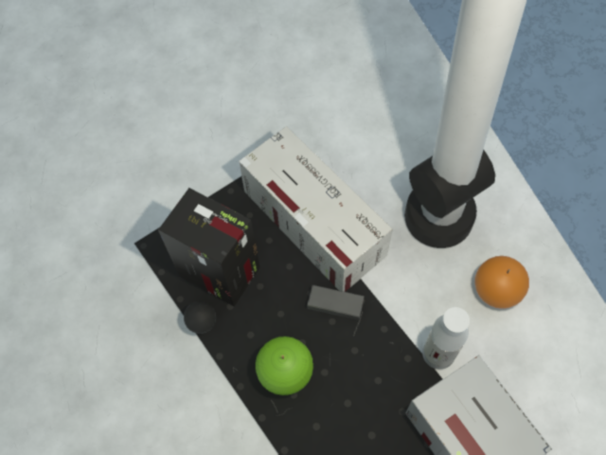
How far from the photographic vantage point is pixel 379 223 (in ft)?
3.120

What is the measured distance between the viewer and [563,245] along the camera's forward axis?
1.031m

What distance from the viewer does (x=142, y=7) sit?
123.6cm

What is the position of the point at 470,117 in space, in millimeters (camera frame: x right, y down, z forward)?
(179, -118, 787)

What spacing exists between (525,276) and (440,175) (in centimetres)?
17.9

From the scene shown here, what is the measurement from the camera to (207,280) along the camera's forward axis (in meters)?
0.956

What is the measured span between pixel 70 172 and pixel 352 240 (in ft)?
1.481

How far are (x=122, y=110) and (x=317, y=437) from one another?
58.2cm

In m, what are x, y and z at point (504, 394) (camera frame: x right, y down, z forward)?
(0.237, 0.197, 0.867)

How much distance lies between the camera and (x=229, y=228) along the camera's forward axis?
883mm

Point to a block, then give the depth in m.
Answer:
[335, 302], 0.983 m

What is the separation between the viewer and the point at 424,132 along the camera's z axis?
111.7 cm

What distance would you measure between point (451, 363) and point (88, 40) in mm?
772

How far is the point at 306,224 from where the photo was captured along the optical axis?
0.953 metres

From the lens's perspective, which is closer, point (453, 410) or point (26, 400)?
point (453, 410)

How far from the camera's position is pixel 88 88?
1165mm

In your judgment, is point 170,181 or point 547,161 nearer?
point 170,181

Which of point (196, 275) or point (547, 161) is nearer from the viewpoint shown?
point (196, 275)
